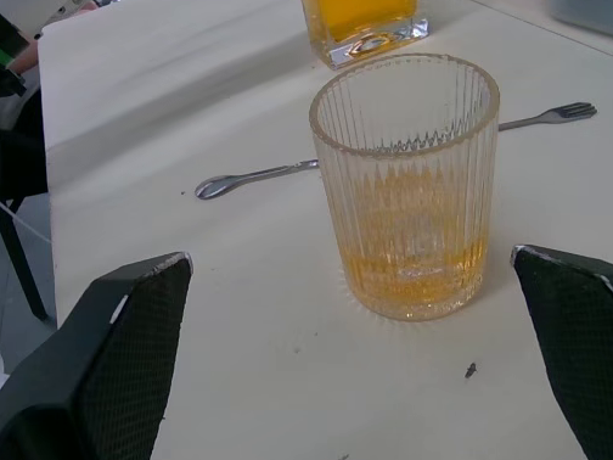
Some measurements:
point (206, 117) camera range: 14.5 inches.
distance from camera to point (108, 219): 11.9 inches.
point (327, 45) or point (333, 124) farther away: Point (327, 45).
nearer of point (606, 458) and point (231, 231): Point (606, 458).
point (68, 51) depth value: 20.6 inches.
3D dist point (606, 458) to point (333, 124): 5.7 inches.
